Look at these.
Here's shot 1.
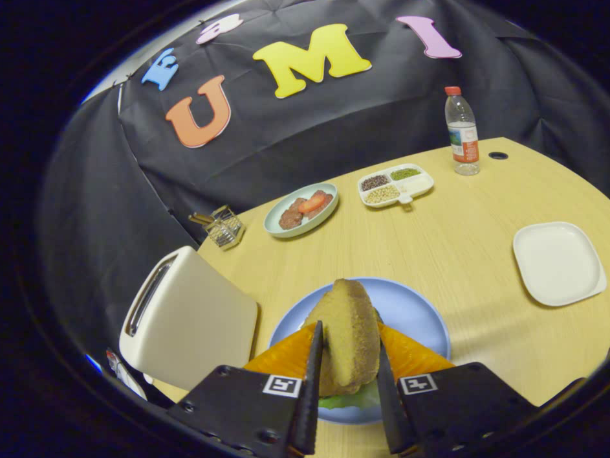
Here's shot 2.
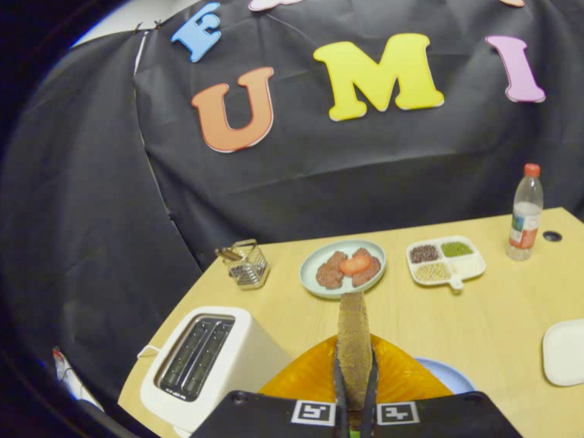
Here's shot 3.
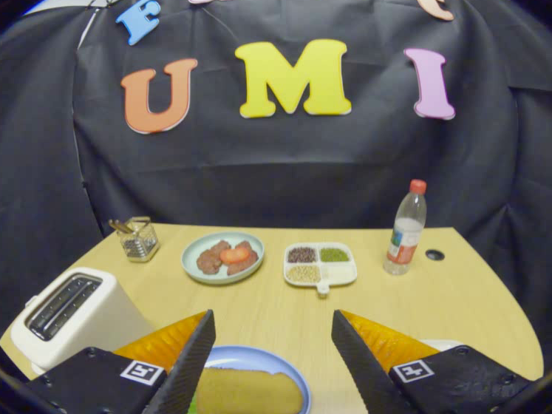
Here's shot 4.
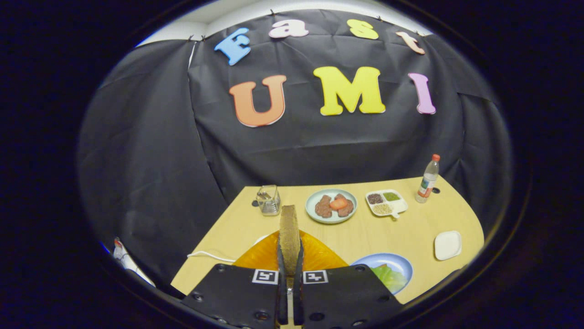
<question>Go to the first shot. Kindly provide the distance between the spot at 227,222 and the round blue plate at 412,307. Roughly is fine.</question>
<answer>about 20 inches</answer>
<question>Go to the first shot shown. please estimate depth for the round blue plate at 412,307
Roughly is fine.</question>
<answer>about 7 inches</answer>
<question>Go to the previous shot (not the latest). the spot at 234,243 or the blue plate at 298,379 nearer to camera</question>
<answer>the blue plate at 298,379</answer>
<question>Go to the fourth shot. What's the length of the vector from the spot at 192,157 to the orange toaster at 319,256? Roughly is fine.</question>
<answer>about 35 inches</answer>
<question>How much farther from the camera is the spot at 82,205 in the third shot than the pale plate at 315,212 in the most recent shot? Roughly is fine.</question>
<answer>10 inches</answer>
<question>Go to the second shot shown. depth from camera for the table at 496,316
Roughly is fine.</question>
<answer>about 11 inches</answer>
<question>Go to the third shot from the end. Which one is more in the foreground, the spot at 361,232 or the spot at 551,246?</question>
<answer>the spot at 551,246</answer>
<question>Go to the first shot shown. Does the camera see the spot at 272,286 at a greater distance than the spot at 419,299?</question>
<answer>yes</answer>
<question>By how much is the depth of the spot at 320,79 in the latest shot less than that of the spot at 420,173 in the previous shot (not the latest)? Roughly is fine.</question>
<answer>4 inches</answer>
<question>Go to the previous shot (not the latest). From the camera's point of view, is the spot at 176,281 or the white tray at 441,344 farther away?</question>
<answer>the spot at 176,281</answer>
